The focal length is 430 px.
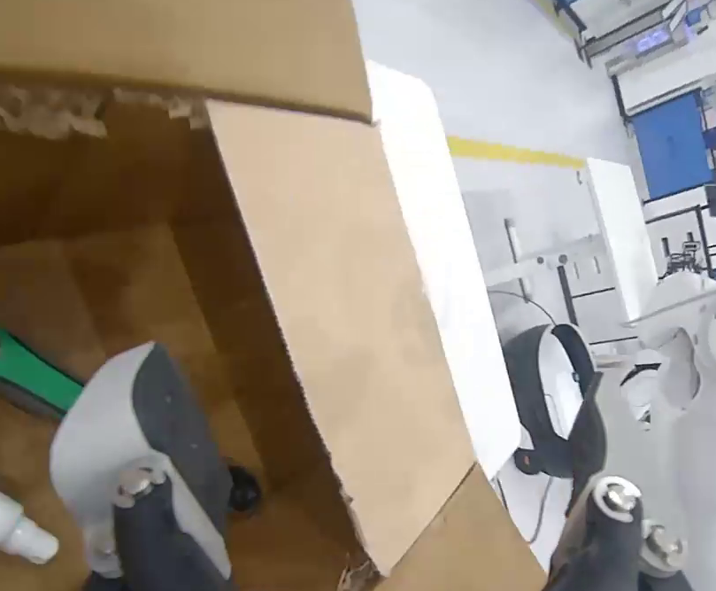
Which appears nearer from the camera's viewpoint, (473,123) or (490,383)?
(490,383)

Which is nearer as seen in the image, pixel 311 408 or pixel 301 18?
pixel 311 408

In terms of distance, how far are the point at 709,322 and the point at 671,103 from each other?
20.643 feet

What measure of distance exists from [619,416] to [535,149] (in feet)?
11.145

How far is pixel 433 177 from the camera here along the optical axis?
0.642 m

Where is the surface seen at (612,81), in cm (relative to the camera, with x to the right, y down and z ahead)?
(311.4, -263.0, 526.9)

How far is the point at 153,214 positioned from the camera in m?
0.302

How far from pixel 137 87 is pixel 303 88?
0.270 ft

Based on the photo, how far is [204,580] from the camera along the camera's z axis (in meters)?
0.064

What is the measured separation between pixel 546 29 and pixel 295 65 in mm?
4491

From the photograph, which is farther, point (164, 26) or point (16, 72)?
point (164, 26)

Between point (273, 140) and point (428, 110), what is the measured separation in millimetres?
518

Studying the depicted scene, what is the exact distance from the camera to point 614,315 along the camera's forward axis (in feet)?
9.531

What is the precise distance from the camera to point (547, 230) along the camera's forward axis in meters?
2.965

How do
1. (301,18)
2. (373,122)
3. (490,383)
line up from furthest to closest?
(490,383)
(373,122)
(301,18)

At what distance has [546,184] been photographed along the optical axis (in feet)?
10.300

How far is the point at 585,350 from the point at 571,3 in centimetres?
380.5

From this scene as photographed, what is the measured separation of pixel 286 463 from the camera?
0.314 meters

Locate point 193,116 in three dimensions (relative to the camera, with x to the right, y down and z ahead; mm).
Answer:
(-72, -78, 199)

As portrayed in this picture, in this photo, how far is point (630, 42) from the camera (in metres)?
4.724

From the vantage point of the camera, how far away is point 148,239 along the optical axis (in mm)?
314

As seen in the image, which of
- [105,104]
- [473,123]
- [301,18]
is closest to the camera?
[105,104]

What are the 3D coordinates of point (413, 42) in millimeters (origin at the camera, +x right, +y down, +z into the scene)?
(260, -1175, 2112)
